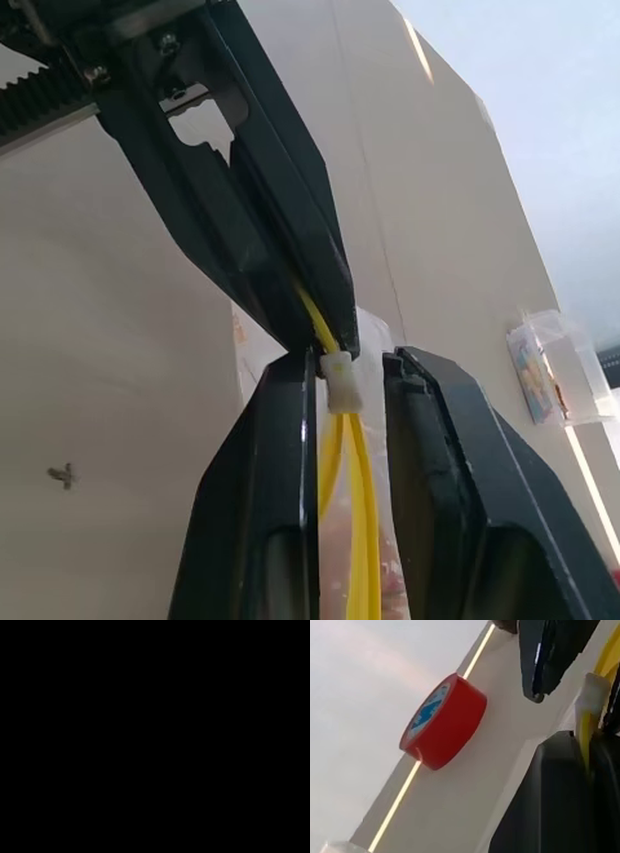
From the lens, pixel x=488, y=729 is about 46.5 cm away.
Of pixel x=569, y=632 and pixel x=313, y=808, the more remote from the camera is pixel x=313, y=808.
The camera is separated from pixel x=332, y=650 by 85.3 cm.
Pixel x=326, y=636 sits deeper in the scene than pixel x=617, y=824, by 78.5 cm.
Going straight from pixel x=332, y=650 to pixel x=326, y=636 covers 2.8 cm.
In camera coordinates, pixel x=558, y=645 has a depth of 9.6 cm.
